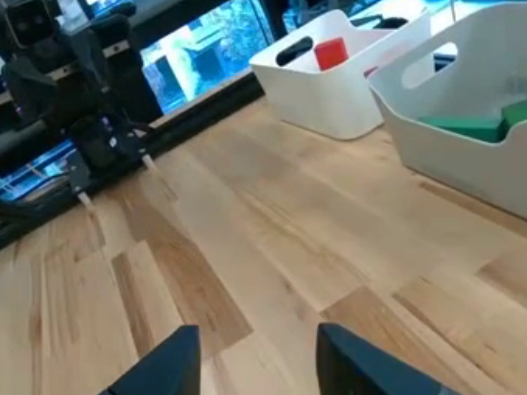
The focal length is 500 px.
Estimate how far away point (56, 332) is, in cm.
48.5
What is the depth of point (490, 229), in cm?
34.0
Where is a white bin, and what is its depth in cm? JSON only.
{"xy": [322, 101], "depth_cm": 51.5}
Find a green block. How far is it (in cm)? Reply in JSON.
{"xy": [478, 125], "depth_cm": 40.0}
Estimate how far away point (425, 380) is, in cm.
7.8
